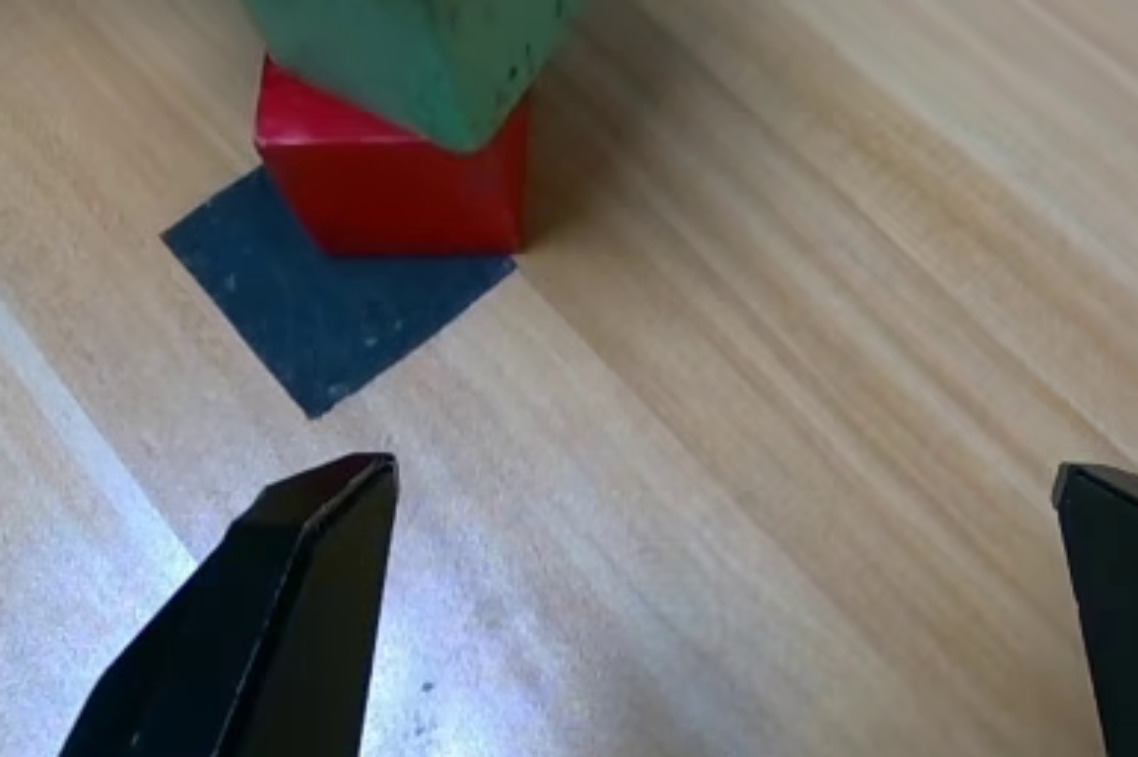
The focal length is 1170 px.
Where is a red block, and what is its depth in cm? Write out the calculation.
Pixel: (370, 190)
Endpoints: (259, 150), (522, 192)
Size in the image = √((522 − 259)² + (192 − 150)²) = 266 px
Actual size ≈ 4.5 cm
Distance from the camera = focal length × actual size / size in the image = 1170 × 4.5 / 266 = 19.8 cm
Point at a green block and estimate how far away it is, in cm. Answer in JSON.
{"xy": [438, 42], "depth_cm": 16.1}
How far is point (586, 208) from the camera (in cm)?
22.6
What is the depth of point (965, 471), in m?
0.203
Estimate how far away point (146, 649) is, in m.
0.088
